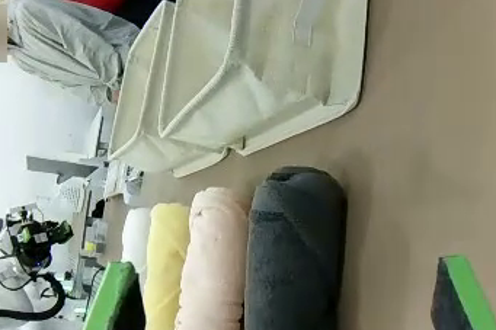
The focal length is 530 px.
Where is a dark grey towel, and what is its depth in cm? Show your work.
Pixel: (298, 208)
Edges: (247, 287), (338, 295)
Apparent span = sqrt((338 - 247)**2 + (295 - 287)**2) = 91 px
True span ~ 7.7 cm
Depth = focal length * true span / apparent span = 530 * 7.7 / 91 = 44.8 cm
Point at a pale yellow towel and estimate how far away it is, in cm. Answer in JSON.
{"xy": [169, 237], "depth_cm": 73.8}
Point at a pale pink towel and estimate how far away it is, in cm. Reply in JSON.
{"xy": [207, 324], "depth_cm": 55.8}
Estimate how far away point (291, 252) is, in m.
0.413
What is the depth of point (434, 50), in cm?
40.7
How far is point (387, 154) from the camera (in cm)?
43.2
